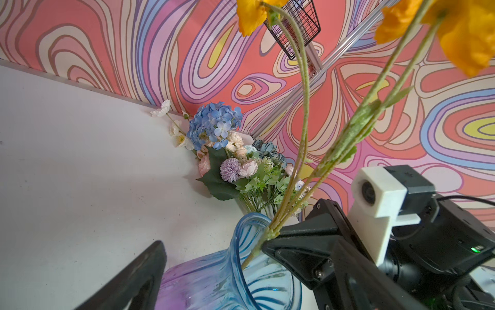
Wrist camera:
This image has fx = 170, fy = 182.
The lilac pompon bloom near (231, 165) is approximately 5 cm in width.
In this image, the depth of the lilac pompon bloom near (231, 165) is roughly 46 cm.
